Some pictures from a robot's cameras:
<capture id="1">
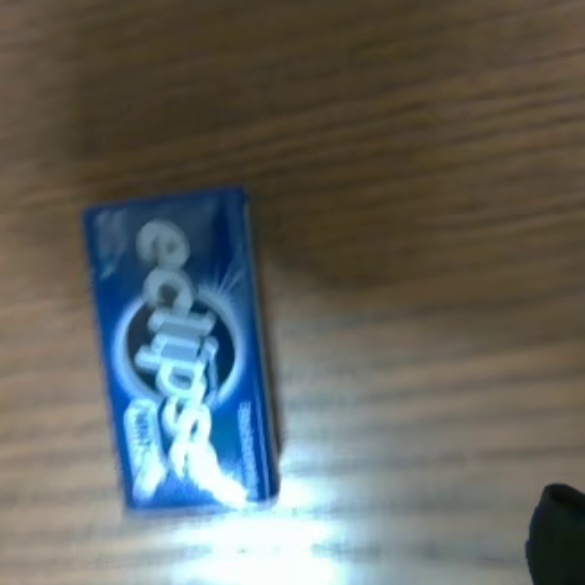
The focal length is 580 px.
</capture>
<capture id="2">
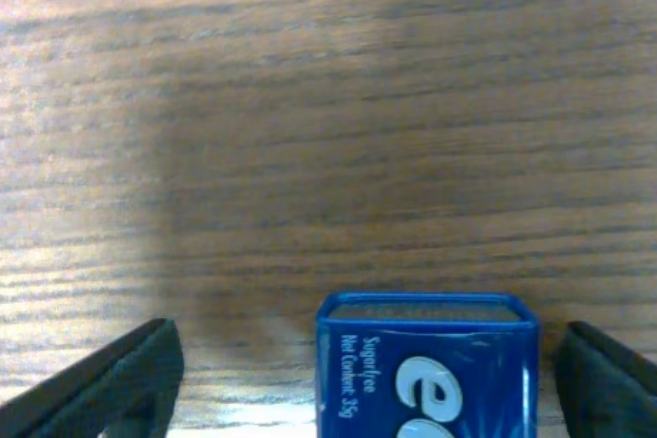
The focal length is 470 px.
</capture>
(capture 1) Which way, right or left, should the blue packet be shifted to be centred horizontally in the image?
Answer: right
